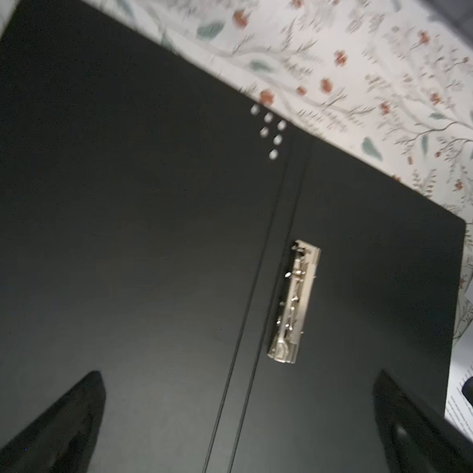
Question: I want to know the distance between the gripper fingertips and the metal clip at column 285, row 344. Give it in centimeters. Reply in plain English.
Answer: About 15.9 cm.

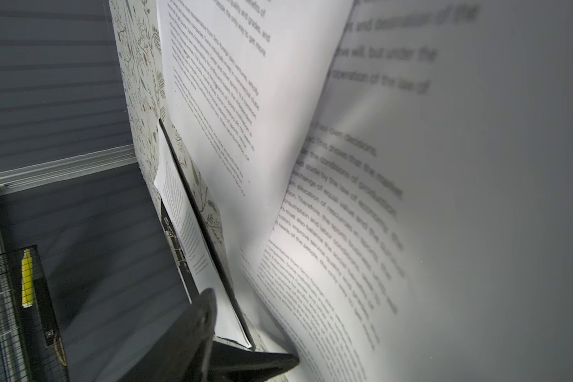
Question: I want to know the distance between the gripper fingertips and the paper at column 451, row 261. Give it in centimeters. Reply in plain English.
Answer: About 5.9 cm.

